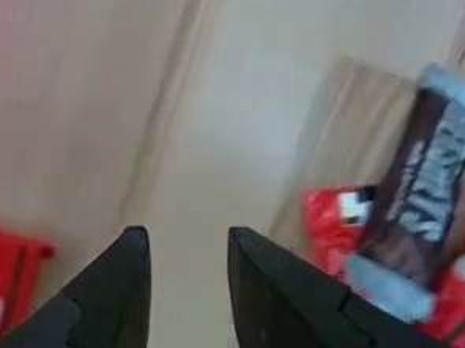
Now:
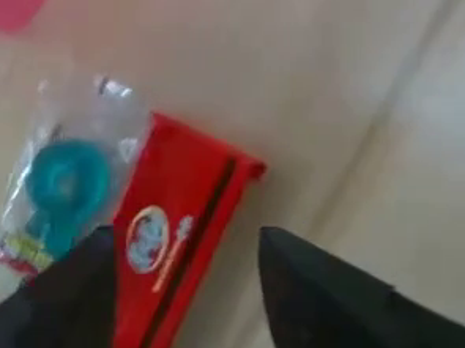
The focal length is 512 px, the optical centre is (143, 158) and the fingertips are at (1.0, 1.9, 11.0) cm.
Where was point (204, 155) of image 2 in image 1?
[2, 249]
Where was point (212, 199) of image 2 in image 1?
[14, 282]
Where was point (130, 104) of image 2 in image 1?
out of view
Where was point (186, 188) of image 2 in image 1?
out of view
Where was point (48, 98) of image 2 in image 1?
out of view
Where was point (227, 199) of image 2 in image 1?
[26, 280]
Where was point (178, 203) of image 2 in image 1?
out of view
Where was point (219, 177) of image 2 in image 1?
[17, 264]
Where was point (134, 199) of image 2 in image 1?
out of view
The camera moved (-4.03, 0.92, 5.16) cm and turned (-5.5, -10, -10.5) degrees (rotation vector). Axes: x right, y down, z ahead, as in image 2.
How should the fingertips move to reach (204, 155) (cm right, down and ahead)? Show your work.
In image 1: (2, 249)
Lens distortion: small
With the camera's turn undone = (2, 249) rotated by (5.5, 10, 10.5) degrees = (86, 179)
Parallax in x = 86 − 204 = -118 px
Pixels from centre = 86 − 143 = -57 px
Depth = (focal length × move right − pixels from centre × move ahead) ÷ parallax = (512 × (-4.03) − (-57) × 5.16) ÷ (-118) = (-2063.36 − (-294.12)) ÷ (-118) = -1769.24 ÷ (-118) = 15.0 cm
Right of the camera = (x − centre x) × depth ÷ focal length = (204 − 143) × 15.0 ÷ 512 = 1.8 cm
Down from the camera = (y − centre y) × depth ÷ focal length = (155 − 158) × 15.0 ÷ 512 = -0.1 cm
From the fingertips = (right, down, depth) − fingertips = (1.8, -0.1, 15.0) − (1.0, 1.9, 11.0) = (0.8, -2.0, 4.0) cm
Between the fingers? no
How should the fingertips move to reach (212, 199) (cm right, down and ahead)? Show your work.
In image 1: (14, 282)
Lens distortion: small
With the camera's turn undone = (14, 282) rotated by (5.5, 10, 10.5) degrees = (92, 212)
Parallax in x = 92 − 212 = -120 px
Pixels from centre = 92 − 143 = -51 px
Depth = (focal length × move right − pixels from centre × move ahead) ÷ parallax = (512 × (-4.03) − (-51) × 5.16) ÷ (-120) = (-2063.36 − (-263.16)) ÷ (-120) = -1800.2 ÷ (-120) = 15.0 cm
Right of the camera = (x − centre x) × depth ÷ focal length = (212 − 143) × 15.0 ÷ 512 = 2.0 cm
Down from the camera = (y − centre y) × depth ÷ focal length = (199 − 158) × 15.0 ÷ 512 = 1.2 cm
From the fingertips = (right, down, depth) − fingertips = (2.0, 1.2, 15.0) − (1.0, 1.9, 11.0) = (1.0, -0.7, 4.0) cm
Between the fingers? no
